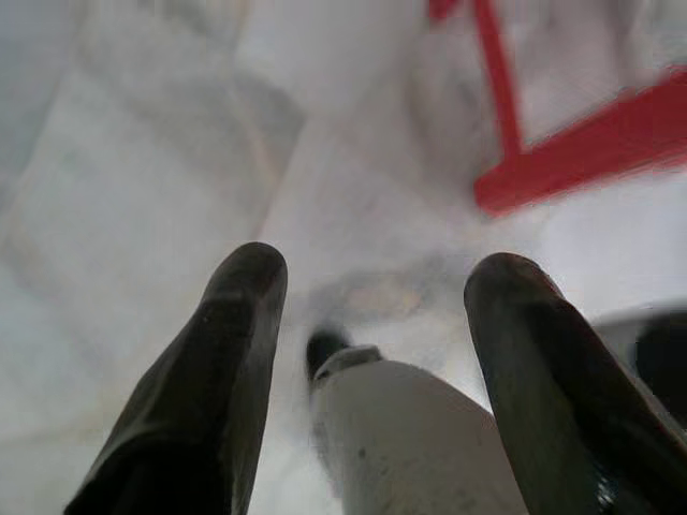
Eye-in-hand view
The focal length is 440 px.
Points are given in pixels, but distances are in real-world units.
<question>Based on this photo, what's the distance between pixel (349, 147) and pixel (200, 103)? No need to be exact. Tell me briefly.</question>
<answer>The distance is about 22 cm.</answer>
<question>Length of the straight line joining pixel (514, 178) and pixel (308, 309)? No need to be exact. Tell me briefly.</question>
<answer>They're about 33 cm apart.</answer>
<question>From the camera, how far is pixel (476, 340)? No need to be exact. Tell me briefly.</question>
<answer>Close to 10 cm.</answer>
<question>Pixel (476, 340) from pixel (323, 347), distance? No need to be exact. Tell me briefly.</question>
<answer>53 cm</answer>
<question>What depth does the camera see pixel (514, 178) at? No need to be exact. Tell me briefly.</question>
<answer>Looks like 53 cm.</answer>
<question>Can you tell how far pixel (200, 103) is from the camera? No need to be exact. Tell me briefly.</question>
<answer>60 cm, roughly.</answer>
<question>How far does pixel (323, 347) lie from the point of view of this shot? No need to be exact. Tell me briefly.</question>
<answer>Estimated at 61 cm.</answer>
